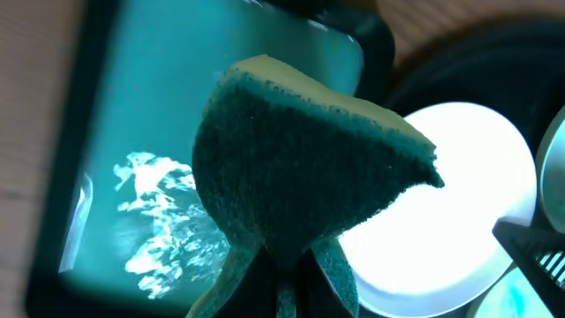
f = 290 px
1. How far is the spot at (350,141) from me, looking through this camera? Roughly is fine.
That's 7 cm.
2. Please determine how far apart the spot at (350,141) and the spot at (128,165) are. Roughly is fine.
Straight line: 20 cm.
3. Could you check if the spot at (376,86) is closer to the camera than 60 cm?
Yes.
